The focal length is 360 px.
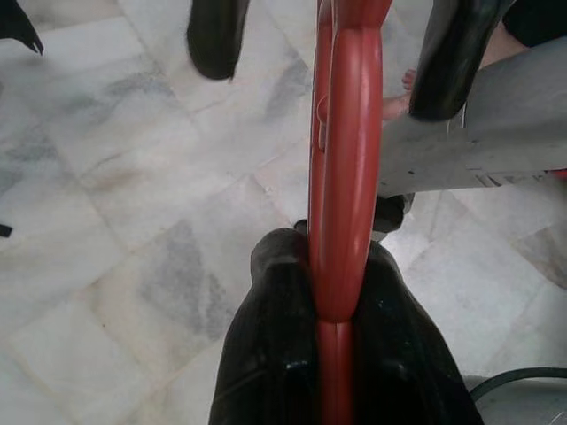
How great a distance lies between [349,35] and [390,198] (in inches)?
14.06

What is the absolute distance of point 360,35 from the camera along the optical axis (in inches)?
2.43

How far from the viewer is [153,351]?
73.9cm

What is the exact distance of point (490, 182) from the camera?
0.27m

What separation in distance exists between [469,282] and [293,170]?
1.731 ft

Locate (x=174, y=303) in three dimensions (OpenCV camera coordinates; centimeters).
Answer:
(-23.5, 19.5, 76.3)

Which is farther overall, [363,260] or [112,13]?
[112,13]

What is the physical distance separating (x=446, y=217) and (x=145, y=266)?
742 mm

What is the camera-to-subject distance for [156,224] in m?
0.79

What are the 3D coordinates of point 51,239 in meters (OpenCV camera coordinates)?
(-0.490, 0.060, 0.756)

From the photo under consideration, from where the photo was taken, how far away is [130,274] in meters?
0.76

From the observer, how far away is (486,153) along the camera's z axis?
247 millimetres

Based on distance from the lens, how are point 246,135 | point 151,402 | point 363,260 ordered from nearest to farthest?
point 363,260
point 151,402
point 246,135

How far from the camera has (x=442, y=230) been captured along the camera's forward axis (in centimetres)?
93.3

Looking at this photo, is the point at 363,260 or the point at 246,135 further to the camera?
the point at 246,135

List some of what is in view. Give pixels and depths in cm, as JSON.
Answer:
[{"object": "red bar", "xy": [343, 176], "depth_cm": 6.2}]

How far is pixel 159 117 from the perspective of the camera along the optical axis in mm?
859

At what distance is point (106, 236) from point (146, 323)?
0.663 ft
